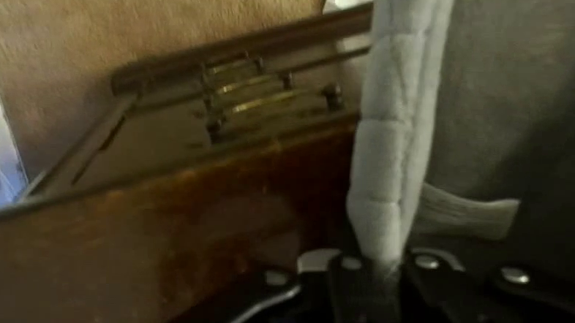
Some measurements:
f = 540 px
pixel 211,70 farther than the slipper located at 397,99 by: 66.3 cm.
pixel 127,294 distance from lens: 19.3 cm.
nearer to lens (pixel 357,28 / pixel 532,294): Pixel 532,294.
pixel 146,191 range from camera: 18.4 cm.
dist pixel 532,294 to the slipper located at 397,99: 5.1 cm.
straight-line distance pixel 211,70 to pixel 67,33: 29.5 cm.
